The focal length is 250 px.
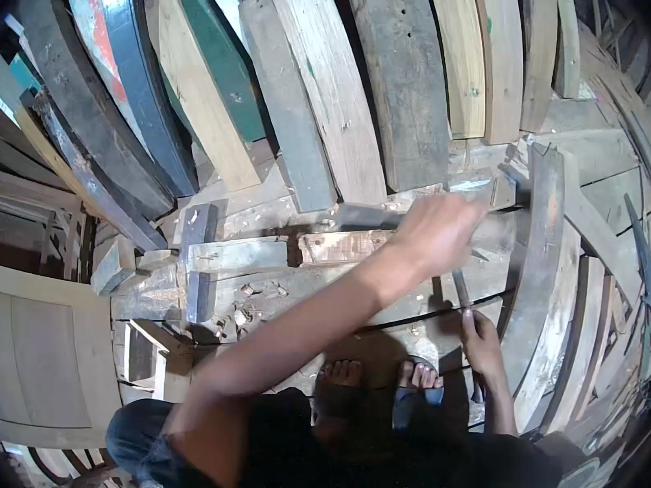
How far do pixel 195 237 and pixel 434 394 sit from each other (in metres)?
0.73

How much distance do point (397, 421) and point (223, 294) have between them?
544 millimetres

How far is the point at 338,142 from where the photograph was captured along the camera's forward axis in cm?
44.9

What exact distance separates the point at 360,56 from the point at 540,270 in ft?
1.95

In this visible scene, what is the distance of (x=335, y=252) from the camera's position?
488 mm

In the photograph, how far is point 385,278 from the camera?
24.2 cm

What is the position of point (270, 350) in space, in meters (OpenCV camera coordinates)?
(-0.053, 0.104, 0.224)

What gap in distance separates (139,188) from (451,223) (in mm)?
776

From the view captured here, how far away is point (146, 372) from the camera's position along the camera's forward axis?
607mm

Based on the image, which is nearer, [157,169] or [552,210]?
[552,210]

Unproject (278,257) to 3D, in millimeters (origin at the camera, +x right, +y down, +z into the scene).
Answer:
(-98, 28, 513)

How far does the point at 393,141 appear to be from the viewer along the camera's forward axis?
1.463 feet

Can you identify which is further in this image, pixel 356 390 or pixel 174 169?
pixel 174 169

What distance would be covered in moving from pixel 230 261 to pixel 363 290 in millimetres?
395

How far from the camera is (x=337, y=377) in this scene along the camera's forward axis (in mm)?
495

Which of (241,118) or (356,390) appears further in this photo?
(241,118)

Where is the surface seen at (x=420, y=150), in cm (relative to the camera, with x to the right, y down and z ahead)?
(19.4, -19.0, 46.0)

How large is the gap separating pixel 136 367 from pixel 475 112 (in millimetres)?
1212

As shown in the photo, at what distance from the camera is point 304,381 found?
21.54 inches

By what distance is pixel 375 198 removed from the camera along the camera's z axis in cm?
53.7

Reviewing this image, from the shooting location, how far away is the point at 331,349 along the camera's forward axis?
536mm
